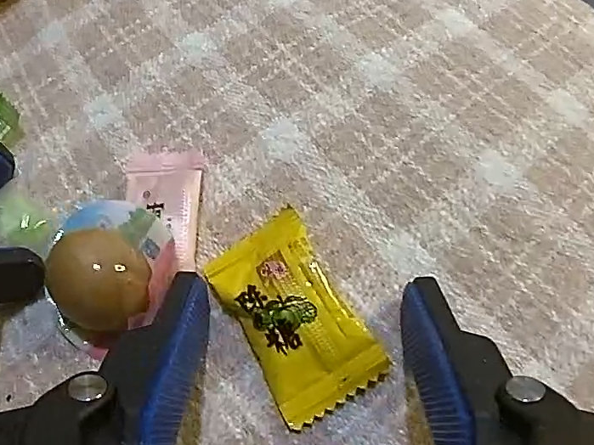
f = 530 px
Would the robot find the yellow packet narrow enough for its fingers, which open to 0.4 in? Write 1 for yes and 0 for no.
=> 0
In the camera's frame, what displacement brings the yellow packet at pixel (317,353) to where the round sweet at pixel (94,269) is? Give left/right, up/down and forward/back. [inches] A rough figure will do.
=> 2 in to the left, 1 in up, 0 in back.
